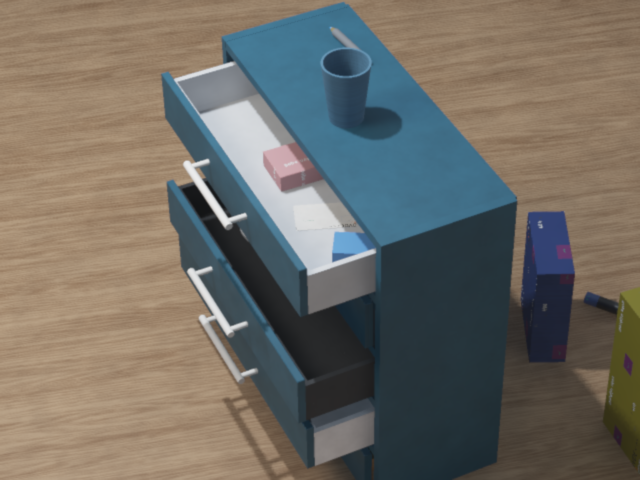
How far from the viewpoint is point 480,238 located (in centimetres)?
240.7

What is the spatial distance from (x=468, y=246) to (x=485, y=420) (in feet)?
1.227

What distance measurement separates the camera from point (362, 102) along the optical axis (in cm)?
249.3

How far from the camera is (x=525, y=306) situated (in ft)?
9.659

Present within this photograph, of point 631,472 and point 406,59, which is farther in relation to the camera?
point 406,59

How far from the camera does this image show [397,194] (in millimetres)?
2407

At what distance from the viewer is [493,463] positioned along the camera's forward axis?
9.010 ft

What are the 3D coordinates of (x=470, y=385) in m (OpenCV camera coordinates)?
(0.220, 0.213, 2.598)

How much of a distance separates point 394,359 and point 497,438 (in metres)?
0.313

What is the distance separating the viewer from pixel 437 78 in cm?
349.0

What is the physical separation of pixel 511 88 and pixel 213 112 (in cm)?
92.8

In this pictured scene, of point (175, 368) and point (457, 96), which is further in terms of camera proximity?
point (457, 96)

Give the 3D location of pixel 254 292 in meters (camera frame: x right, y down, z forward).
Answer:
(-0.100, 0.080, 2.714)

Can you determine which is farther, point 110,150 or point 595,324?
point 110,150

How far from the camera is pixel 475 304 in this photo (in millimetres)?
2489

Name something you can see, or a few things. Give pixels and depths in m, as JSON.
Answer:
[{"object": "card", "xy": [322, 216], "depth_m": 2.527}, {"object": "box", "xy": [547, 286], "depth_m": 2.792}]

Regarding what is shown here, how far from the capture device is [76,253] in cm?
312.2

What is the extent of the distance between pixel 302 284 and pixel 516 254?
0.848 metres
